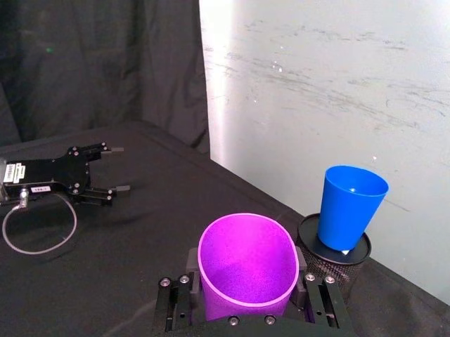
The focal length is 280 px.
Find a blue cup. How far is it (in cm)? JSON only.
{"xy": [354, 194], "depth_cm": 26.4}
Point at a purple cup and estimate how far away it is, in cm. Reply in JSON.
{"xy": [247, 253], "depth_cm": 17.1}
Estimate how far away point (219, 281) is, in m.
0.174
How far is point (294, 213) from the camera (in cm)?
51.3
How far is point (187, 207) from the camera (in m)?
0.514
